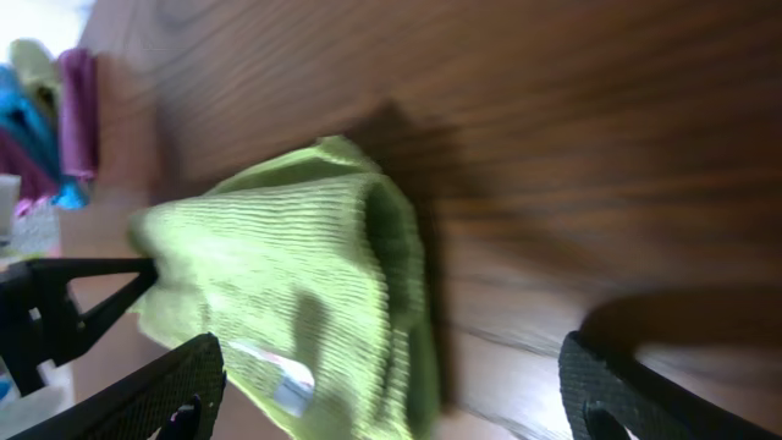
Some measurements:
- What does the arm have to do, in the gripper's frame, to bring its fingertips to the small white tag @ column 295, row 391?
- Left: 0.036m, down: 0.054m and forward: 0.040m
